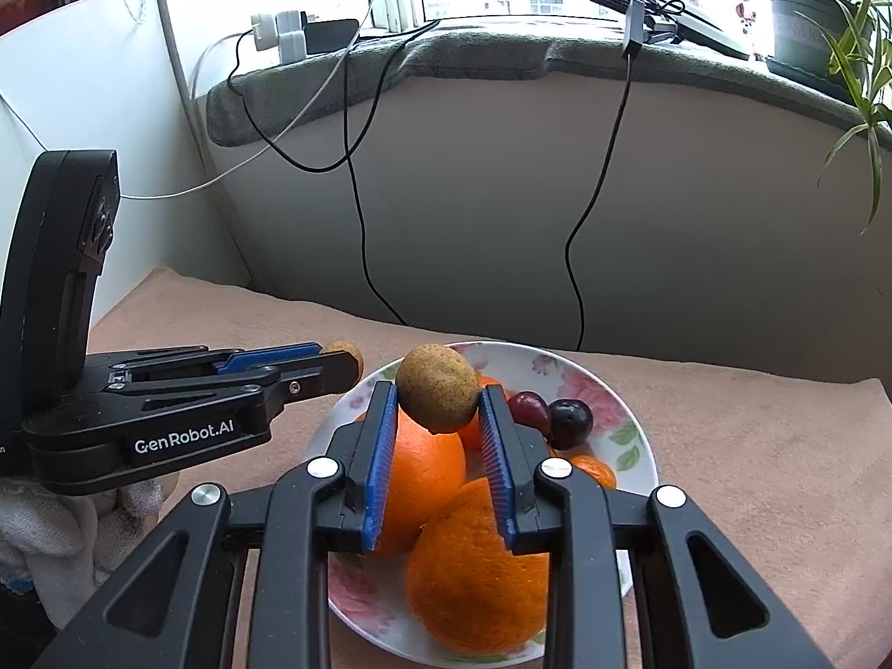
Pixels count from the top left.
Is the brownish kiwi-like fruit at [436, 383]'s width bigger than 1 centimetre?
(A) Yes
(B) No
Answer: A
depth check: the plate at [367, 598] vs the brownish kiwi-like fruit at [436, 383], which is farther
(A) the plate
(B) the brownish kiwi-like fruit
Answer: A
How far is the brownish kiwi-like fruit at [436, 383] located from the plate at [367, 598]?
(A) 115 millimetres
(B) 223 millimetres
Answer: A
